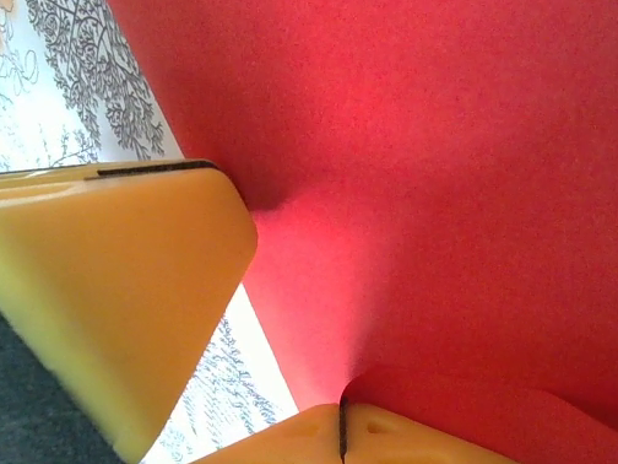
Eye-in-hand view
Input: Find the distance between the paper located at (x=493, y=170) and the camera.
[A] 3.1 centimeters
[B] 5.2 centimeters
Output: B
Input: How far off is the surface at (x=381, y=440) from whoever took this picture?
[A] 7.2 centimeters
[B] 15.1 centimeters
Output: A
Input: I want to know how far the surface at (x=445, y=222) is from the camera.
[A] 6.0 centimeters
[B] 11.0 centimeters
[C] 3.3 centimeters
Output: A
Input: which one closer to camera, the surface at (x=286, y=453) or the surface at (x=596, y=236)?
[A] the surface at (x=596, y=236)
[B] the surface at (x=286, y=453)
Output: A
